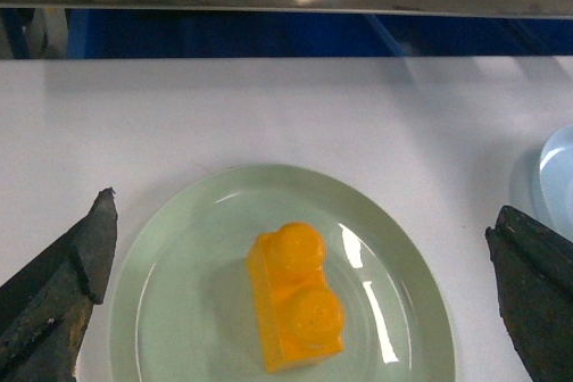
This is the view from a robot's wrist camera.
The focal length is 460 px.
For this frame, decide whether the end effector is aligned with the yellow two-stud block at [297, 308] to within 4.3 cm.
No
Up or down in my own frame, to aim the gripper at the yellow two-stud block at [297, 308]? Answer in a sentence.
In gripper coordinates, pointing straight at the yellow two-stud block at [297, 308] requires the gripper to move down.
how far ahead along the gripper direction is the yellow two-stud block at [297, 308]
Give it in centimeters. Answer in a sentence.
Ignoring sideways offset, the yellow two-stud block at [297, 308] is ahead of the fingertips along the gripper's pointing direction by 6.0 cm.
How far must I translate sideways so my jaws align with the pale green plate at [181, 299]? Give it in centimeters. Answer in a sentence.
Compared with the fingertips, the pale green plate at [181, 299] sits off to the side by 5.0 cm to the left.
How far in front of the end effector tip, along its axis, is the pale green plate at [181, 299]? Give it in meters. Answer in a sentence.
Ignoring sideways offset, the pale green plate at [181, 299] is ahead of the fingertips along the gripper's pointing direction by 0.090 m.
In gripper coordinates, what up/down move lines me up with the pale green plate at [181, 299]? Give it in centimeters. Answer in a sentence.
The up/down offset of the pale green plate at [181, 299] from the tool axis, in the gripper frame, is 13.4 cm down.
